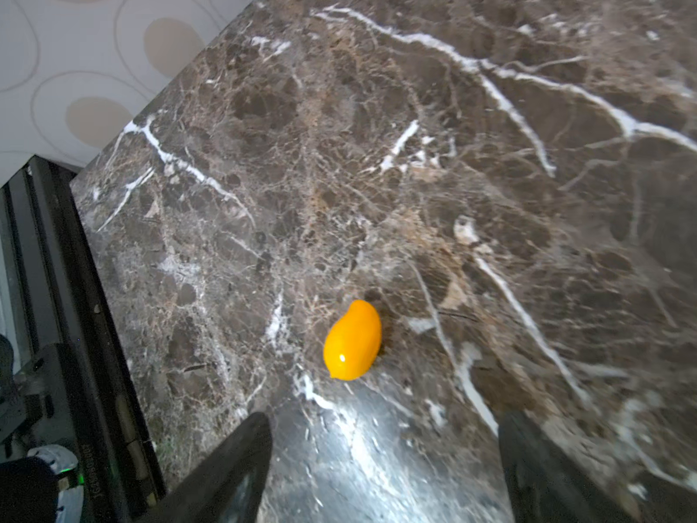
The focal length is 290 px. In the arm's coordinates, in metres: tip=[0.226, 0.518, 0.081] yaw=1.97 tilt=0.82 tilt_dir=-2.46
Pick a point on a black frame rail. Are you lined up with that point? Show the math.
Black frame rail: pixel (81, 281)
Going straight down, the gripper lands at: (417, 399)
Gap right in the image: about -0.287 m
Gap up in the image: about 0.079 m
Image right, in the arm's axes = (cos(yaw), sin(yaw)) = (cos(1.97), sin(1.97)) = (-0.389, 0.921)
Image up, in the arm's axes = (-sin(yaw), cos(yaw)) = (-0.921, -0.389)
Move = gap right * image right + gap up * image up = -0.287 * (-0.389, 0.921) + 0.079 * (-0.921, -0.389) = (0.039, -0.295) m
Goal = tip + move = (0.226, 0.518) + (0.039, -0.295) = (0.265, 0.223) m
Distance to move = sqrt(0.039^2 + (-0.295)^2) = 0.298 m
Lined up (within 0.02 m)? 0.298 >= 0.02, so no
